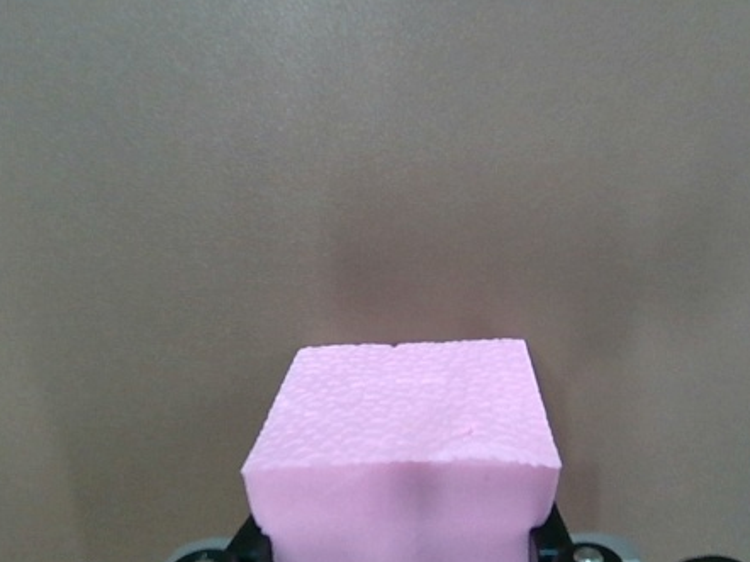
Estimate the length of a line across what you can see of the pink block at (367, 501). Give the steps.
Physical span ≈ 5.6 cm
Opposite edges: (250, 501), (552, 501)
Span in the image = 552 - 250 = 302 px
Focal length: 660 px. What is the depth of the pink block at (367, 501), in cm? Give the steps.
Depth = focal length · physical span / span in the image = 660 · 5.6 / 302 = 12.2 cm
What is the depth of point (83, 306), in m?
0.175
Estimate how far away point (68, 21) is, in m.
0.158
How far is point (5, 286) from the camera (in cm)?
17.3
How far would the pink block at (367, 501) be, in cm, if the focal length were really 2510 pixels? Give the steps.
Depth = focal length · physical span / span in the image = 2510 · 5.6 / 302 = 46.5 cm
